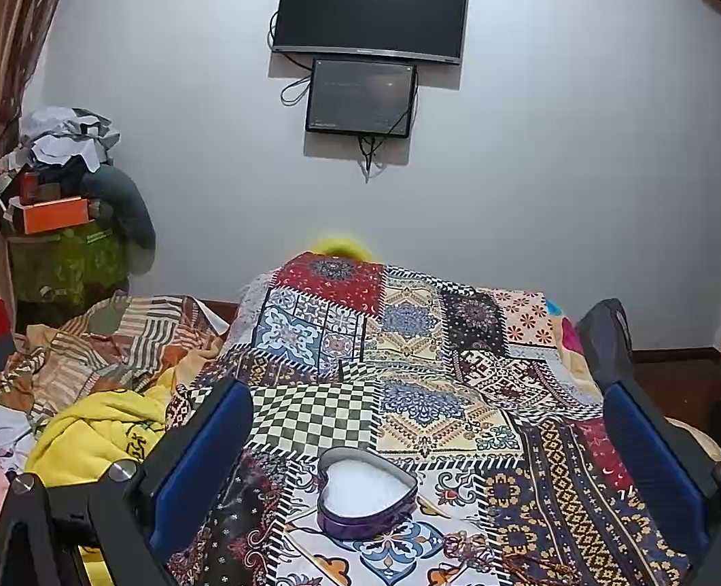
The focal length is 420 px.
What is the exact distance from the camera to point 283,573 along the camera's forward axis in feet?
0.957

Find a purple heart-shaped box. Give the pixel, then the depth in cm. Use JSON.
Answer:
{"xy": [367, 495], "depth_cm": 37.5}

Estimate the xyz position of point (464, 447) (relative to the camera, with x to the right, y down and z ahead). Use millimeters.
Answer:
(113, 178, 444)

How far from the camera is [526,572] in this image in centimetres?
29.5

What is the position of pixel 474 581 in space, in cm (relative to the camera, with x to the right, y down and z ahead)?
(8.6, 25.4, 29.0)

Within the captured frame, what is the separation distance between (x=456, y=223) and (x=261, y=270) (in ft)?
2.752

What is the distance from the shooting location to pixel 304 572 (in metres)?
0.293

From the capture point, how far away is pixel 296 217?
1.666 m

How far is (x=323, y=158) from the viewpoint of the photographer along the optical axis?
62.17 inches

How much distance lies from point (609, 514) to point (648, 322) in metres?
1.827

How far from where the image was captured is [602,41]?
131.0cm

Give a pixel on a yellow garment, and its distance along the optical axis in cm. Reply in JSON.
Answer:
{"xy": [87, 431], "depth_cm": 47.1}

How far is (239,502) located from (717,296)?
2401mm

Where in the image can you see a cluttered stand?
(66, 240)

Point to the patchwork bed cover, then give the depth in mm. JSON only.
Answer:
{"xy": [427, 404], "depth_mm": 516}

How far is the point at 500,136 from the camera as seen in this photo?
1.497 metres

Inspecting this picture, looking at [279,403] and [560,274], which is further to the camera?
[560,274]

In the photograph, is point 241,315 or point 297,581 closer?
point 297,581

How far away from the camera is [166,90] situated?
1511mm

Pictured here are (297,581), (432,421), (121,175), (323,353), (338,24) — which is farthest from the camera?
(121,175)

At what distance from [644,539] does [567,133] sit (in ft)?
5.247

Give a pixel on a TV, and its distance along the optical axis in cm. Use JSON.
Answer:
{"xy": [370, 9], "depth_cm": 130.9}
